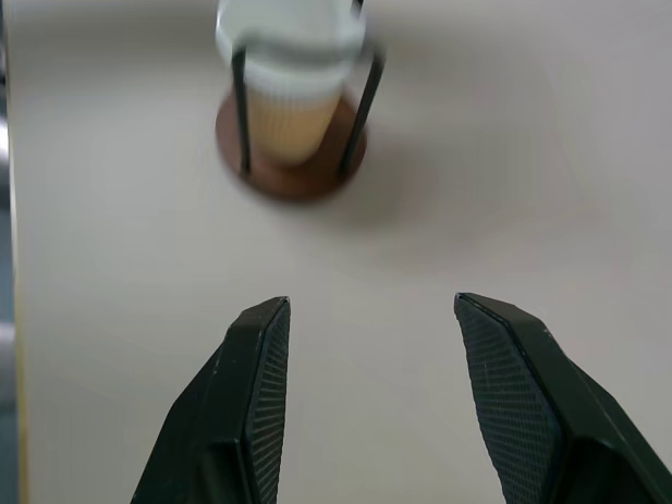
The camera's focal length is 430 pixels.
distance camera point <269, 142>
10.1 inches
So how far away from us is point <484, 390> in this picture?
3.5 inches
Along the viewing direction, how far away is point <271, 82>?
7.6 inches
